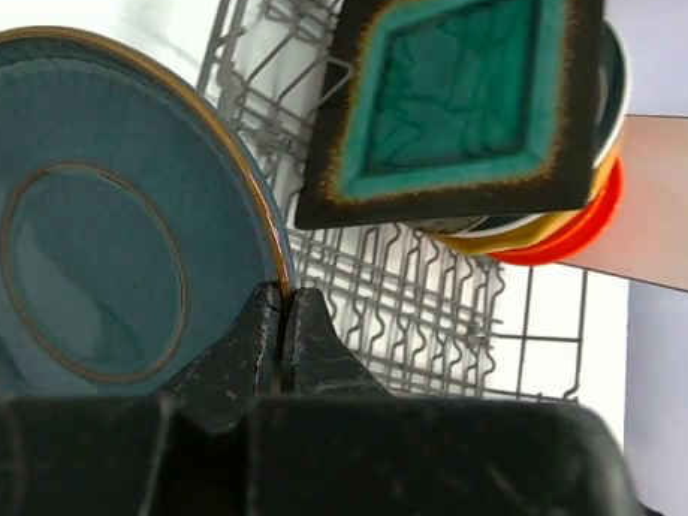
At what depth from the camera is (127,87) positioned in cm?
15.0

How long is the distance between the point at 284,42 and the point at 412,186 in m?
0.14

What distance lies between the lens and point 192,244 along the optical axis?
16.1cm

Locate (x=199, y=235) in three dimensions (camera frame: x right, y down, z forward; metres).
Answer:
(-0.040, -0.006, 0.159)

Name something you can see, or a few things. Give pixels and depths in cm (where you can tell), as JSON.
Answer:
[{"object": "square teal brown-rimmed plate", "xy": [467, 80], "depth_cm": 37.8}, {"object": "grey wire rack", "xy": [373, 278]}]

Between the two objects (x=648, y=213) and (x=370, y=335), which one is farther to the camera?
(x=648, y=213)

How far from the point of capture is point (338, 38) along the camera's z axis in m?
0.46

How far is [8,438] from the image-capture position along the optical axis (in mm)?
32

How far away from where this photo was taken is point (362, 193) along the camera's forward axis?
0.40 m

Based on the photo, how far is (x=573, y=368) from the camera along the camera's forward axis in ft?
2.50

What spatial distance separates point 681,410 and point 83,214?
0.92m

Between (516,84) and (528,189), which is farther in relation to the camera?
(516,84)

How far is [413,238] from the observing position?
0.54m

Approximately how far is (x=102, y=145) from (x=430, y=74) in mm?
287

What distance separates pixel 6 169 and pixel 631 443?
37.02 inches

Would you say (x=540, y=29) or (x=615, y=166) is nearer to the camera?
(x=540, y=29)

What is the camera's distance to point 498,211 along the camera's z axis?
32.3 centimetres

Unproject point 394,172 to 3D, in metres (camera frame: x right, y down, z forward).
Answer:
(0.033, -0.056, 0.388)
